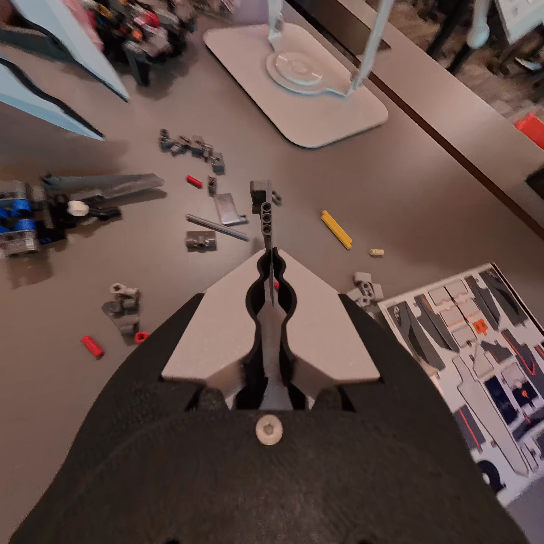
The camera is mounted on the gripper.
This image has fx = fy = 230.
Q: In this photo, does the sticker sheet at 476,353 lie less than 0.5 m from the point the shot was taken from? Reply YES or NO.
A: YES.
Q: Depth to the grey rod at 218,227, please.
A: 0.19 m.
Q: Work out how far the grey bracket at 201,240 is from the camera's viewpoint.
A: 0.18 m.
Q: Checking: how far is the yellow axle at 336,229 from my camera right now?
A: 0.21 m.
Q: Looking at this photo, what's the depth of the point at 495,402?
A: 0.18 m.
Q: What's the z-distance of the long grey wing panel at 265,212 from the camera?
A: 0.15 m.
Q: How far would I have to move to get from the grey rod at 218,227 to the long grey wing panel at 265,212 in a straight line?
A: 0.06 m.
